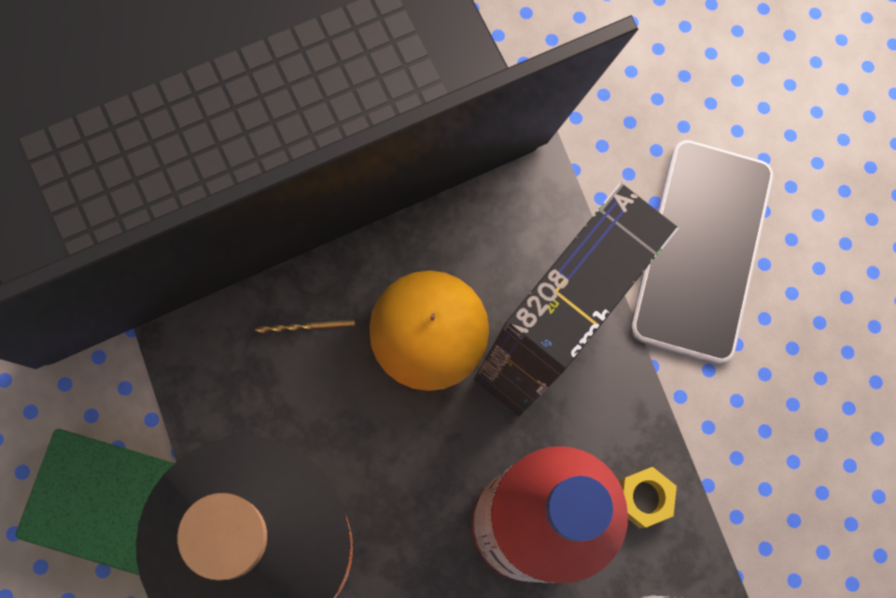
<question>am i right that the bottle at x=240, y=533 is further from camera than the laptop at x=226, y=116</question>
<answer>no</answer>
<question>At what distance from the camera does the nut at x=662, y=490 appear in centimetres? A rough figure will do.</question>
<answer>~73 cm</answer>
<question>quick q: pixel x=674, y=337 under 40 cm from the cam?</question>
<answer>no</answer>
